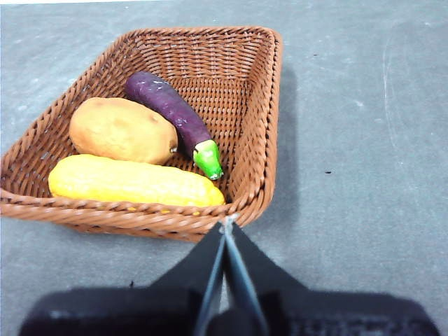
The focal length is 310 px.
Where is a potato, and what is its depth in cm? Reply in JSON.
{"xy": [120, 131], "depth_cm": 23.8}
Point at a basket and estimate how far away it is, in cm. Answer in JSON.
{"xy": [269, 139], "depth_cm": 22.4}
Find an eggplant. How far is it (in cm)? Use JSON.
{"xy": [172, 111], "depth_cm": 27.9}
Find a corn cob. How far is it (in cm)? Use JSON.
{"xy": [134, 183], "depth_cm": 21.7}
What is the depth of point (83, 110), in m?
0.253
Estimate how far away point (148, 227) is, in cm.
18.0
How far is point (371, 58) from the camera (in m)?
0.433
